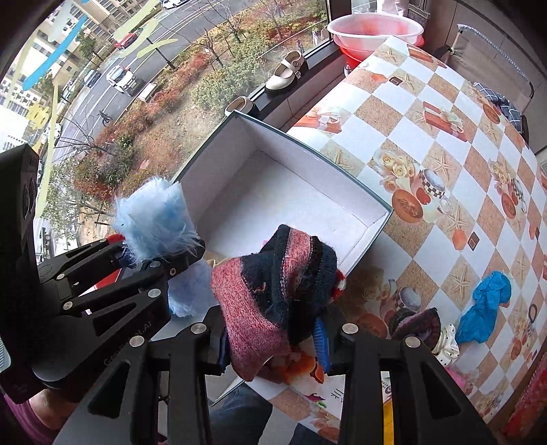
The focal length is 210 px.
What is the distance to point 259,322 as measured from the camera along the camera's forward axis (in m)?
0.078

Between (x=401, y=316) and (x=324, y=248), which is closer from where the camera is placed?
(x=324, y=248)

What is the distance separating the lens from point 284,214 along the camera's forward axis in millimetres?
283

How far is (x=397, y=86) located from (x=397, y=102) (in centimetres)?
4.5

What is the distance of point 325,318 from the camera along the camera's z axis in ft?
0.282

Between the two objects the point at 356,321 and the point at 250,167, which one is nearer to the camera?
the point at 356,321

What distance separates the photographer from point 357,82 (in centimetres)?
28.5

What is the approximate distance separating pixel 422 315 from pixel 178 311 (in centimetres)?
25.0

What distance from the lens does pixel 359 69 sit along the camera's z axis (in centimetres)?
28.8

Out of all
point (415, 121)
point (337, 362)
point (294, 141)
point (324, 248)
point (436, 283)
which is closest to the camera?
point (337, 362)

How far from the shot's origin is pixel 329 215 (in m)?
0.269

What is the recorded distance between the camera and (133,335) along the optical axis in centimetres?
7.1

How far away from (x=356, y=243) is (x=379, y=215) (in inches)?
2.80

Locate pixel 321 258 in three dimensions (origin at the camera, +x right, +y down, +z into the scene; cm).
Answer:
(2.0, 1.1, 9.1)

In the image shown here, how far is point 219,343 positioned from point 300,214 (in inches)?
8.79

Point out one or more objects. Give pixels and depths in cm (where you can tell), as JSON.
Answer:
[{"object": "blue cloth", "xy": [485, 308]}, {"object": "checkered tablecloth", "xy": [444, 144], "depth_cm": 24.0}, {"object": "white dotted scrunchie", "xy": [446, 346]}]

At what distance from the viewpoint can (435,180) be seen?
0.242 m

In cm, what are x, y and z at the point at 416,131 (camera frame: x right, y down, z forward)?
(22.6, -16.5, 25.4)
